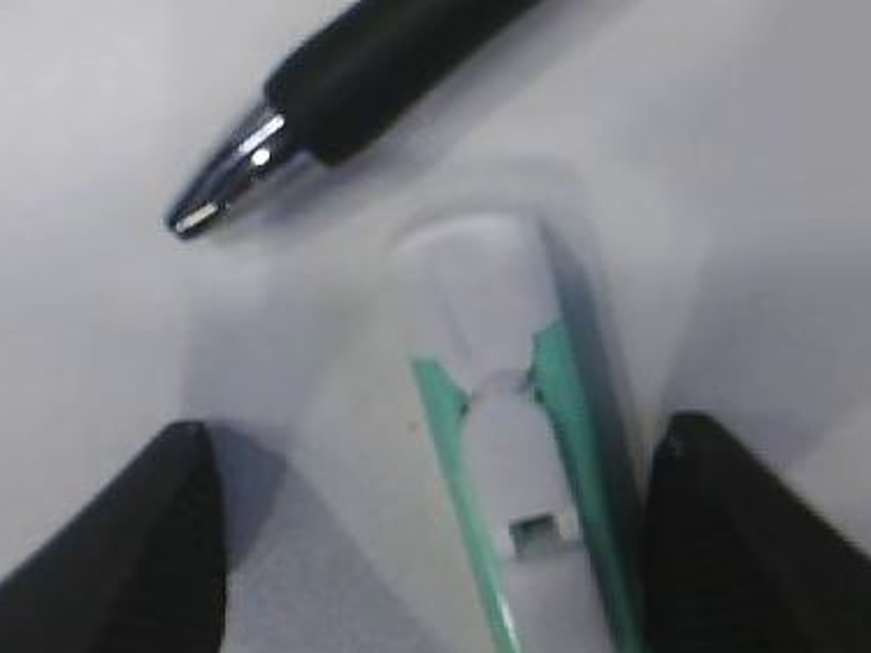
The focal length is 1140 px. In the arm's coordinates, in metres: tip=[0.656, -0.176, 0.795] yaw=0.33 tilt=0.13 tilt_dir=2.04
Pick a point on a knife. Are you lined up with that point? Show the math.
Knife: at (521, 491)
Where the gripper would land: (428, 451)
Gap right in the image ≈ 0.009 m
Gap up in the image ≈ 0.001 m
Image right, in the arm's axes = (cos(yaw), sin(yaw)) = (cos(0.33), sin(0.33)) = (0.946, 0.324)
Image up, in the arm's axes = (-sin(yaw), cos(yaw)) = (-0.324, 0.946)
Move = gap right · image right + gap up · image up = 0.009 · (0.946, 0.324) + 0.001 · (-0.324, 0.946) = (0.008, 0.004) m
Goal = tip + move = (0.656, -0.176) + (0.008, 0.004) = (0.664, -0.172) m
Distance to move = √(0.008² + 0.004²) = 0.009 m
Lined up (within 0.02 m)? 0.009 < 0.02, so yes
